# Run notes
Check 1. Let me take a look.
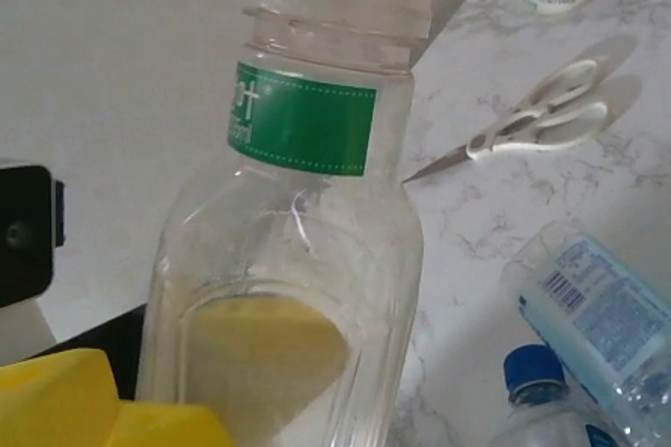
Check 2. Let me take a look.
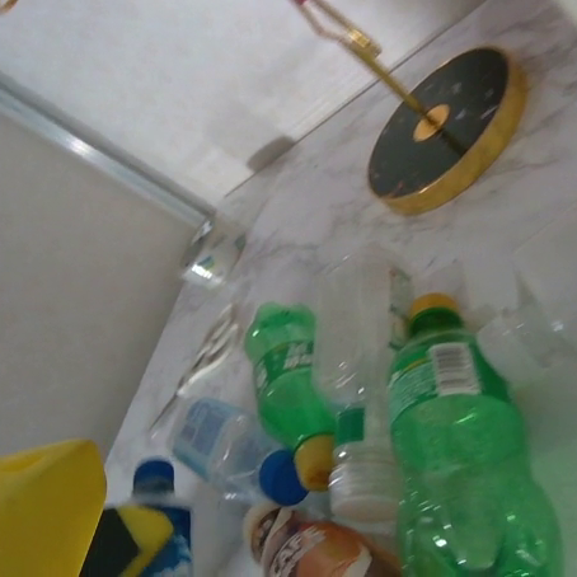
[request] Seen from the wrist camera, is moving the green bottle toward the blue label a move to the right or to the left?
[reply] left
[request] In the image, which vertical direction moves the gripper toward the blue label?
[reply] down
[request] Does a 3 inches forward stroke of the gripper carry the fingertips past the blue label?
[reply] no
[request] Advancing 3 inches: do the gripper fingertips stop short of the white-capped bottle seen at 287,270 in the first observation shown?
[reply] no
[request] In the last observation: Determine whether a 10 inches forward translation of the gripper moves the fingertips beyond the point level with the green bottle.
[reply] yes
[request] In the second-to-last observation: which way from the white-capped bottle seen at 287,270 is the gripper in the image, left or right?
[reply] right
